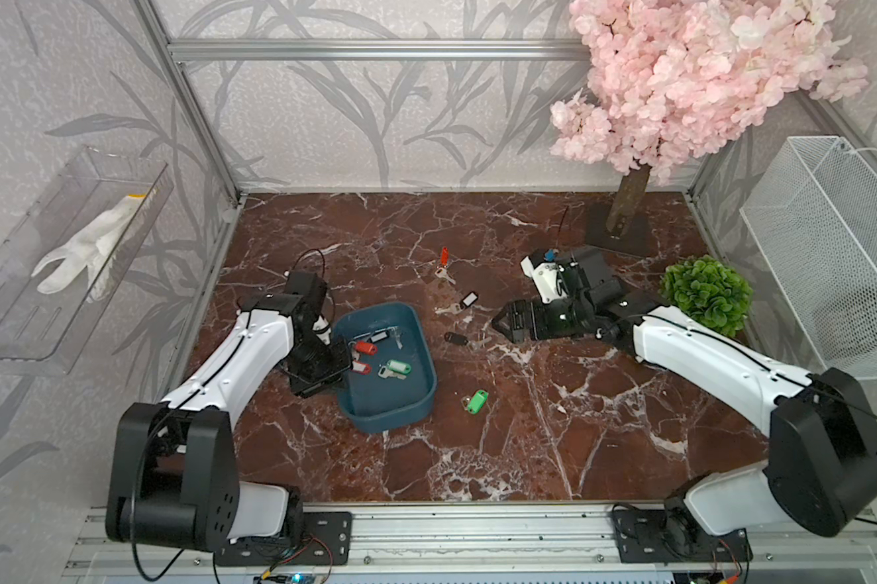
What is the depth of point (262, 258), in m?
1.101
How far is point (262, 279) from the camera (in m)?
1.065
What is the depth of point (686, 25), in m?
0.620
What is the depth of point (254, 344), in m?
0.550
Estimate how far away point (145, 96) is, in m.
0.926
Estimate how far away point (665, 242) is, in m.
1.135
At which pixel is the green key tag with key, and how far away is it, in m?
(475, 404), 0.888 m
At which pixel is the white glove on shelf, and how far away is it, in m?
(96, 249), 0.644 m
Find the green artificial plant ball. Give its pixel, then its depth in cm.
(707, 289), 87.7 cm
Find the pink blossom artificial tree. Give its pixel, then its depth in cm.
(686, 44), 62.9 cm
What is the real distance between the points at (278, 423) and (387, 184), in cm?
62.6
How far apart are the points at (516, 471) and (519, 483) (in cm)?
1.8
